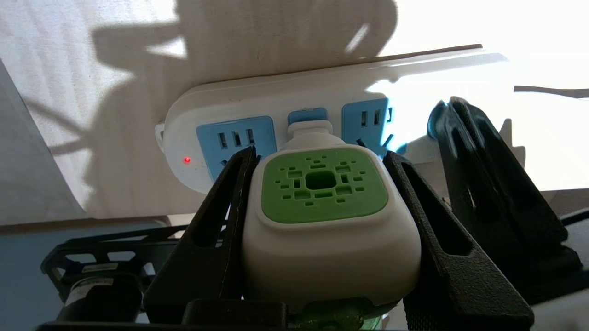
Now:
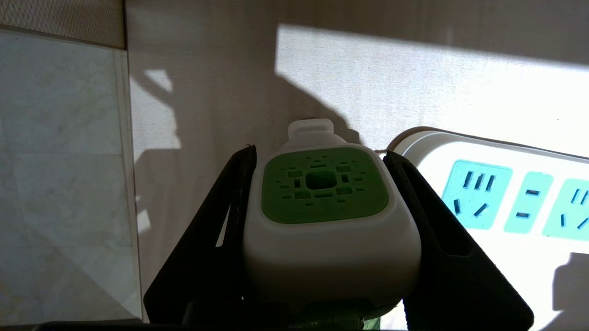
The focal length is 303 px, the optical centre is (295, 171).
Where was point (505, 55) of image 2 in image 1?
out of view
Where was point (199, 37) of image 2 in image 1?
out of view
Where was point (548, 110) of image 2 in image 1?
out of view
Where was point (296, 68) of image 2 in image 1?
out of view
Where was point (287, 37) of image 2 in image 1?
out of view
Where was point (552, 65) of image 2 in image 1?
out of view
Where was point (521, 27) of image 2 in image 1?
out of view
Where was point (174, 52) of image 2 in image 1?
out of view
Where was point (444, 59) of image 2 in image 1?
out of view
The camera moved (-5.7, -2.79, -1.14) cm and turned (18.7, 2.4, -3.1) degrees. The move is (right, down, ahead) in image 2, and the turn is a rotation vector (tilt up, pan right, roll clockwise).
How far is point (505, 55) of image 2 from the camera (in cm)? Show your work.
Match in image 1: out of view, so can't triangulate
Estimated depth ≈ 16.9 cm
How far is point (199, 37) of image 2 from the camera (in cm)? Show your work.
Match in image 1: out of view, so can't triangulate
Estimated depth ≈ 14.2 cm
